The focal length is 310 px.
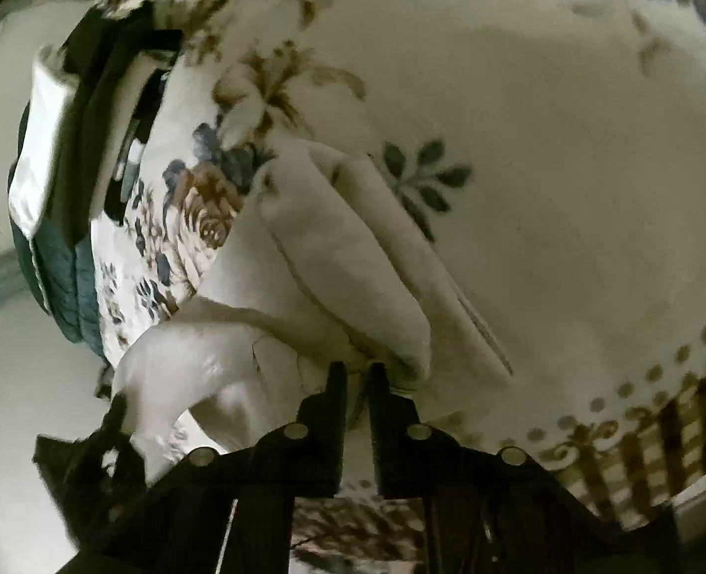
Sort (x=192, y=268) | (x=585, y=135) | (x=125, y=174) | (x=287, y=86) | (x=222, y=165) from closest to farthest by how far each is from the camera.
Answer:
1. (x=585, y=135)
2. (x=287, y=86)
3. (x=222, y=165)
4. (x=192, y=268)
5. (x=125, y=174)

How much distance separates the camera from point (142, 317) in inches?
17.58

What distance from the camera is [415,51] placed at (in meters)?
0.127

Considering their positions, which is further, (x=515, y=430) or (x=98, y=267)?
(x=98, y=267)

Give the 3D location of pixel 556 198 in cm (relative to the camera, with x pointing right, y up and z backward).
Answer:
(9.1, 4.0, -11.2)

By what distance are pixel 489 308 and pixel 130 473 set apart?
33.3cm

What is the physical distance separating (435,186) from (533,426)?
14.7 cm

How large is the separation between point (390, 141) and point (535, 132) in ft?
0.252

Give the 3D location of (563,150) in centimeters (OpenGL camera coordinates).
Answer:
(9.4, 6.2, -10.3)

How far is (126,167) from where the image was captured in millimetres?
333

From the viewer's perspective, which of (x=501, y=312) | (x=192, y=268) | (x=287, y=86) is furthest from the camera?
(x=192, y=268)

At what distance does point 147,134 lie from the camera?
12.23 inches

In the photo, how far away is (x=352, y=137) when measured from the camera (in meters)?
0.163

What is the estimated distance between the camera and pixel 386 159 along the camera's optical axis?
156mm

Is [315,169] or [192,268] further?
[192,268]

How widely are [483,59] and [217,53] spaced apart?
0.243 metres

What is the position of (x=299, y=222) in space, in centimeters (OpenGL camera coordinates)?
(-2.8, 3.3, -15.4)

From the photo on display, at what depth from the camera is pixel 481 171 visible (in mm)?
129

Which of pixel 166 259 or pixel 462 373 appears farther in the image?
pixel 166 259

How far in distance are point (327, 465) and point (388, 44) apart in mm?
196

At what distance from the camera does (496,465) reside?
0.065m

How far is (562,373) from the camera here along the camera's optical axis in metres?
0.129

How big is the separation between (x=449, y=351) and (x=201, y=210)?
240 millimetres
